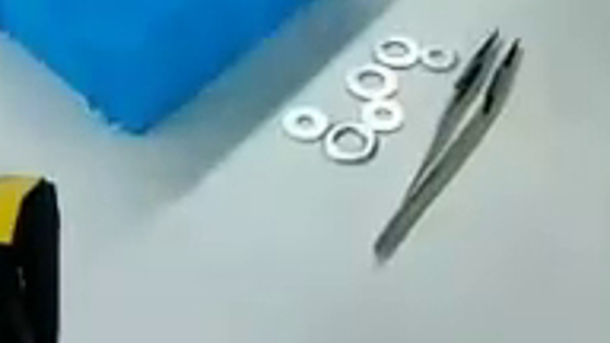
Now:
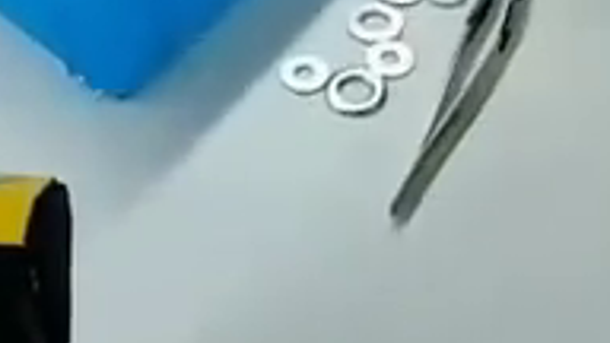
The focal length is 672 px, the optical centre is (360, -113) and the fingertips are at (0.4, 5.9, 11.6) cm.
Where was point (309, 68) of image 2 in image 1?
[309, 118]
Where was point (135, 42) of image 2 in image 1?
[151, 84]
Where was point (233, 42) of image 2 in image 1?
[241, 91]
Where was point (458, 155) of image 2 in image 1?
[439, 203]
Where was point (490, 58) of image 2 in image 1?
[475, 119]
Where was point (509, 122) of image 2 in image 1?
[493, 173]
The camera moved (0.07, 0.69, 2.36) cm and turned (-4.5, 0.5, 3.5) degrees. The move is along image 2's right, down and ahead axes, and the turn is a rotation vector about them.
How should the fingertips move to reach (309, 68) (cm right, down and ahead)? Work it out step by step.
Same point in image 1: (309, 118)
Lens distortion: small
With the camera's turn undone = (309, 118) rotated by (4.5, -0.5, -3.5) degrees = (317, 63)
Parallax in x = 317 - 309 = 8 px, too small to triangulate
Estimated depth: about 21.3 cm
Right of the camera: about -1.7 cm
Down from the camera: about 5.9 cm
Offset = (right, down, depth) - fingertips = (-1.7, 5.9, 21.3) - (0.4, 5.9, 11.6) = (-2.1, 0.0, 9.7) cm
Between the fingers? no
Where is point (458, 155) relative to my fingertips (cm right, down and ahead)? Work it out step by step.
Same point in image 1: (439, 203)
Lens distortion: too large to triangulate
Estimated depth: about 18.4 cm
Right of the camera: about 2.8 cm
Down from the camera: about 7.8 cm
Offset = (right, down, depth) - fingertips = (2.8, 7.8, 18.4) - (0.4, 5.9, 11.6) = (2.4, 1.9, 6.8) cm
Between the fingers? no
